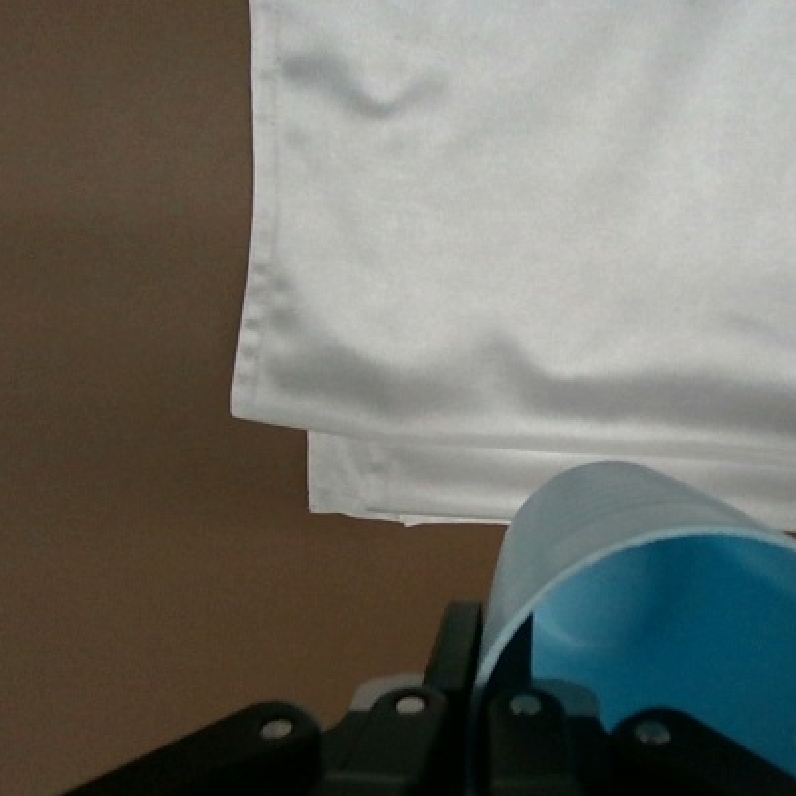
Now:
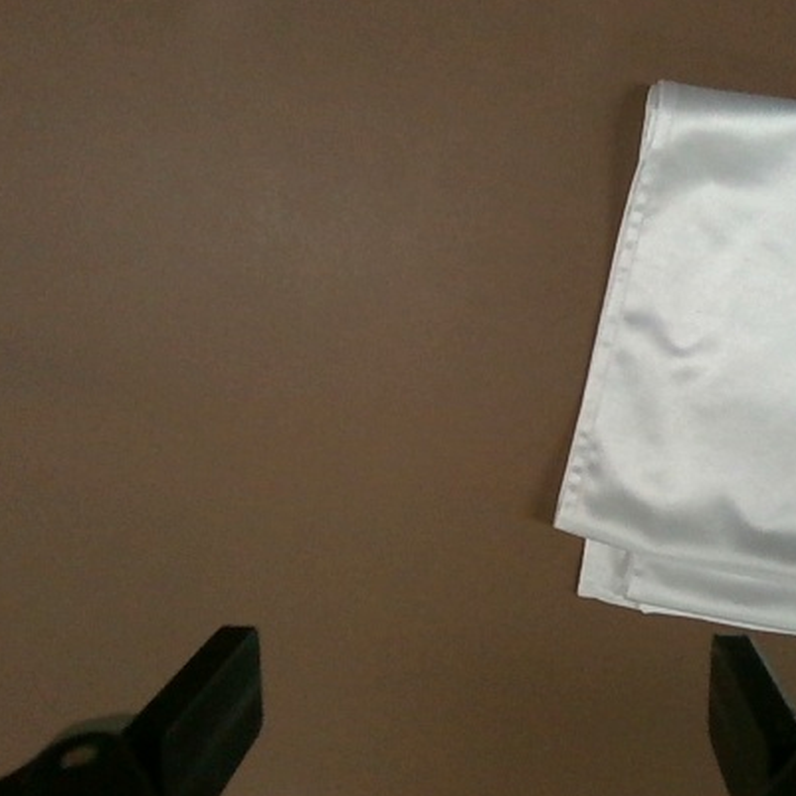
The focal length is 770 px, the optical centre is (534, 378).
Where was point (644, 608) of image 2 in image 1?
[406, 520]
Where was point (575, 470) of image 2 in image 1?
[250, 325]
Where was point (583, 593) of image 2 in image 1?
[317, 508]
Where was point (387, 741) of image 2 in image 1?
[96, 745]
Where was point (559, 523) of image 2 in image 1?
[237, 410]
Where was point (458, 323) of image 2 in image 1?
[38, 123]
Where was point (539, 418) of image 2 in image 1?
[194, 254]
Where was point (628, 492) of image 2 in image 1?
[344, 347]
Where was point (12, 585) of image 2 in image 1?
out of view
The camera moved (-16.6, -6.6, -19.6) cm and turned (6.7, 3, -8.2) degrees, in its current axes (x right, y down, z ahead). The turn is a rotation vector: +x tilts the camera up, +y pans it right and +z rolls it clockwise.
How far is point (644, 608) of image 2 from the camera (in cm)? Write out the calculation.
Match in image 1: (406, 520)
Lens distortion: small
Corrected for the turn = (406, 520) rotated by (-6.7, -3, 8.2) degrees = (334, 594)
Shift in x = 334 - 644 = -310 px
Pixels from centre = 334 - 534 = -200 px
Depth = (focal length * move right - pixels from centre * move ahead) / shift = (770 * (-16.6) - (-200) * (-19.6)) / (-310) = (-12782 - 3920) / (-310) = -16702 / (-310) = 53.9 cm
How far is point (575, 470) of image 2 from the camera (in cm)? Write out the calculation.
Match in image 1: (250, 325)
Lens distortion: small
Corrected for the turn = (250, 325) rotated by (-6.7, -3, 8.2) degrees = (209, 371)
Shift in x = 209 - 575 = -366 px
Pixels from centre = 209 - 534 = -325 px
Depth = (focal length * move right - pixels from centre * move ahead) / shift = (770 * (-16.6) - (-325) * (-19.6)) / (-366) = (-12782 - 6370) / (-366) = -19152 / (-366) = 52.3 cm
